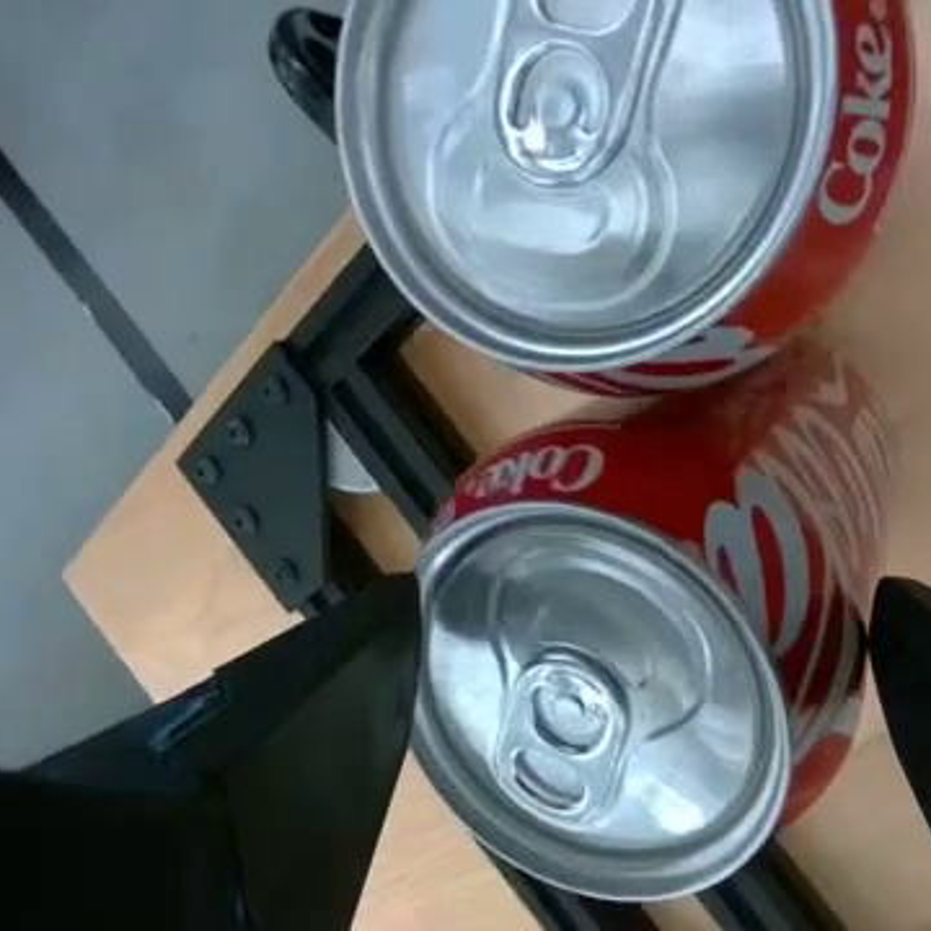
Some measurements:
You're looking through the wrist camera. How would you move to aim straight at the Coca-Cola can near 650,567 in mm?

Lining up the fingers on the Coca-Cola can near 650,567 means moving them 2 mm right and 12 mm up.

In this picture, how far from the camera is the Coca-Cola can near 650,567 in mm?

The distance between the lens and the Coca-Cola can near 650,567 is 98 mm.

